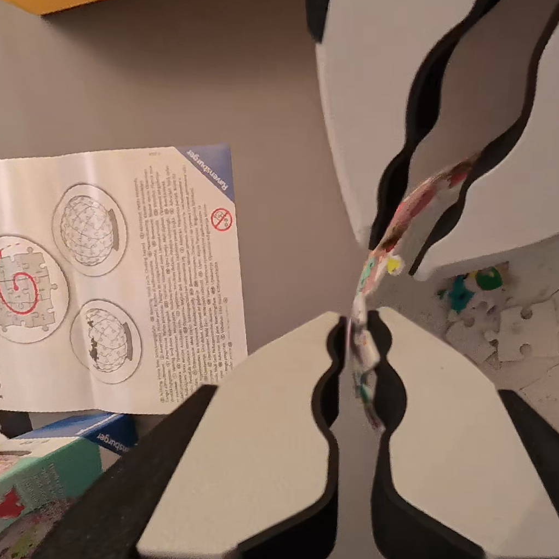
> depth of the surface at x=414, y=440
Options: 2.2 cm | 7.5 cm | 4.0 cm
7.5 cm
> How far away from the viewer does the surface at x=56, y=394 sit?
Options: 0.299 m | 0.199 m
0.299 m
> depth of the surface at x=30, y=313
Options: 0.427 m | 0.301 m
0.301 m
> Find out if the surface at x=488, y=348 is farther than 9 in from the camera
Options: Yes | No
No
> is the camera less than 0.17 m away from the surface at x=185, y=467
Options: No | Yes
Yes
